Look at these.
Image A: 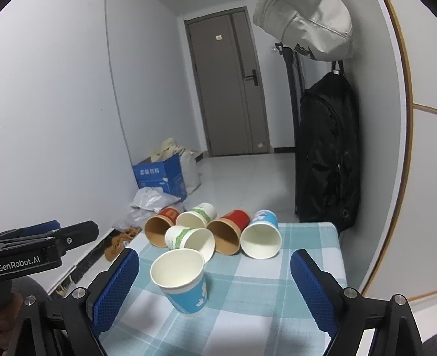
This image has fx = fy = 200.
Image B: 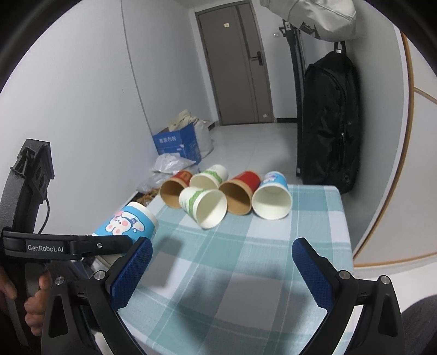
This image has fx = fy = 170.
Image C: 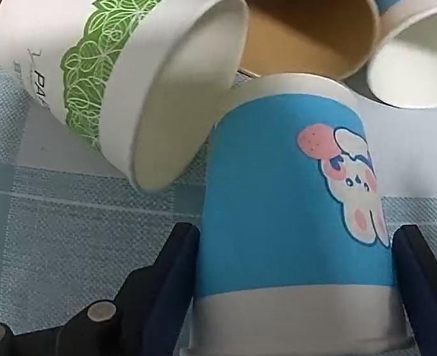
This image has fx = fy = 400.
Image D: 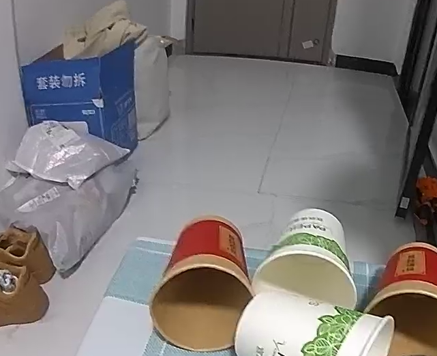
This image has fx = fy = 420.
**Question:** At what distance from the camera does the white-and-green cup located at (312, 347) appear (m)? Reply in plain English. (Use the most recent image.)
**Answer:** Somewhere near 0.20 metres.

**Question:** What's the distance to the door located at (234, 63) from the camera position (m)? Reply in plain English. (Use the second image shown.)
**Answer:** Estimated at 1.87 metres.

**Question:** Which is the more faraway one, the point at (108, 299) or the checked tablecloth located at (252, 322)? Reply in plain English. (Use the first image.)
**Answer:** The checked tablecloth located at (252, 322) is farther.

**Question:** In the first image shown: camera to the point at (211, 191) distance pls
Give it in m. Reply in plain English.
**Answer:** I'd estimate 1.66 metres.

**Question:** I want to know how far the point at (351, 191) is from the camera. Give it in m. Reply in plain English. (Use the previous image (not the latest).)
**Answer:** Roughly 0.10 metres.

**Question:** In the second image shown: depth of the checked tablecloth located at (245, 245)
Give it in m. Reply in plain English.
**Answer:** Depth: 0.26 metres.

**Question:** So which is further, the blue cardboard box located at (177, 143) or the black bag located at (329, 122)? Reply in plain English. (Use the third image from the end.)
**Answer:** That's the blue cardboard box.

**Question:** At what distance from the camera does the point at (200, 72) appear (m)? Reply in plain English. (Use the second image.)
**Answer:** Maybe 1.97 metres.

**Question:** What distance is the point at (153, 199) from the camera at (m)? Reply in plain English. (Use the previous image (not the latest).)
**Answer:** 0.15 metres, roughly.

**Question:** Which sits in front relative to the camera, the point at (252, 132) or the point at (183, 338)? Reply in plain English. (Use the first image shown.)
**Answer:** It's the point at (183, 338).

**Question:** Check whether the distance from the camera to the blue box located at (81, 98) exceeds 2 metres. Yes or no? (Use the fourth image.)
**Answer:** No.

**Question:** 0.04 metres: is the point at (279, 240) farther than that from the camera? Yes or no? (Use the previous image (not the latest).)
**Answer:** Yes.

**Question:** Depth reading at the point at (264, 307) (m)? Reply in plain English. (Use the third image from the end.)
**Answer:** I'd say 0.17 metres.

